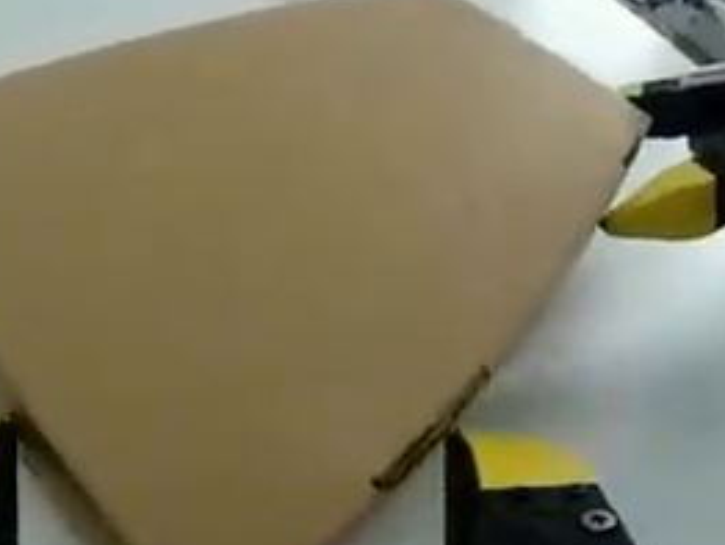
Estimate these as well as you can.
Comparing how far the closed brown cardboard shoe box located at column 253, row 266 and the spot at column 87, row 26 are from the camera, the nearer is the closed brown cardboard shoe box located at column 253, row 266.
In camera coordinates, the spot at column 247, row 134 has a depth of 15.9 cm.
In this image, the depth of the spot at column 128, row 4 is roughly 37.2 cm.
